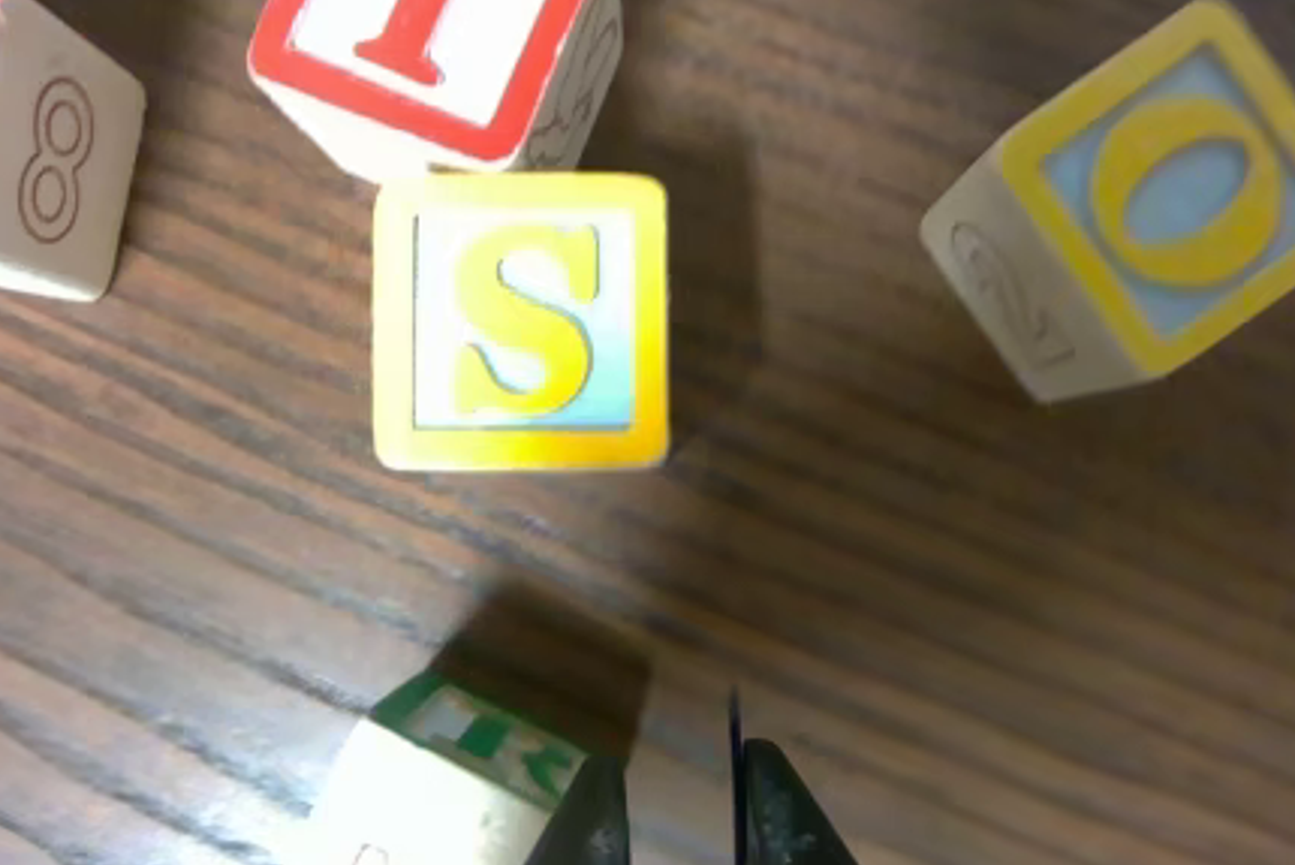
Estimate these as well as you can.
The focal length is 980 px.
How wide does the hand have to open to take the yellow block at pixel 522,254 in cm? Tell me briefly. My estimate is 3.0 cm.
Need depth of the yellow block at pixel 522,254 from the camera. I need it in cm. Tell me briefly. Estimated at 10.0 cm.
